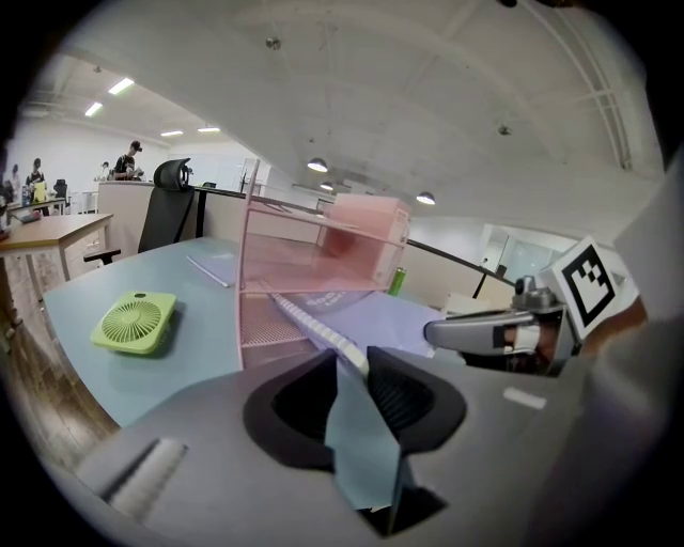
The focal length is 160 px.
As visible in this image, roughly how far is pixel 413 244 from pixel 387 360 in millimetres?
848

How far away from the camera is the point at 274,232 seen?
0.758m

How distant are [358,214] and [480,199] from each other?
488.5 cm

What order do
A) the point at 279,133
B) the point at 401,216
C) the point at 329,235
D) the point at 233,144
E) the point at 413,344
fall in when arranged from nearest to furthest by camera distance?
1. the point at 413,344
2. the point at 401,216
3. the point at 329,235
4. the point at 279,133
5. the point at 233,144

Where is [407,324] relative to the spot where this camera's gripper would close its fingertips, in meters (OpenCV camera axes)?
(0.065, 0.008, 0.064)

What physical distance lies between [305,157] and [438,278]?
5718mm

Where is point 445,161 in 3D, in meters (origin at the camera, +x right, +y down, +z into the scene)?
(2.548, -2.787, 3.210)

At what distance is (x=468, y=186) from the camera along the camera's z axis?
11.468 feet

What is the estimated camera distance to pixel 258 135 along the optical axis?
268.3 cm

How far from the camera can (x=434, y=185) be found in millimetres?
4498

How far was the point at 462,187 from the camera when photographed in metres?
3.736

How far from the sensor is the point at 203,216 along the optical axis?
691mm

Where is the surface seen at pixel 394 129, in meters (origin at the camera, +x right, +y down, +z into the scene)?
(1.114, -3.155, 2.790)

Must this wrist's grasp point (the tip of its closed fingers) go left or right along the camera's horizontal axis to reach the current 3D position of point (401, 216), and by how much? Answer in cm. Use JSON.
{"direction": "right", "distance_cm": 11.4}

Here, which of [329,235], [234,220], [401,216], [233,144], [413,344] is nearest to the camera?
[413,344]

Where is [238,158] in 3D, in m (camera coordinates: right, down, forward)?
(-3.229, -3.449, 3.768)

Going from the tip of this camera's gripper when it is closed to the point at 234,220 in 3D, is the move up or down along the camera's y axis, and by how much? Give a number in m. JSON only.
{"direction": "up", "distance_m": 0.320}

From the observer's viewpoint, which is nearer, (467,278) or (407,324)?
(407,324)

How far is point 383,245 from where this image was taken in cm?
32.9

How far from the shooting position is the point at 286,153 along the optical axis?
4.050m

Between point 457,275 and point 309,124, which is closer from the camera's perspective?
point 457,275

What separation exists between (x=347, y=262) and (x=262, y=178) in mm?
5638

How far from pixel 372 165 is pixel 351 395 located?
18.605 feet

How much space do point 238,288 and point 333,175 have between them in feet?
22.235

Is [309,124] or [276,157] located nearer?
[309,124]

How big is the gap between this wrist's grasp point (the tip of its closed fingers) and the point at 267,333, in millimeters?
146

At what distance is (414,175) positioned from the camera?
4.380m
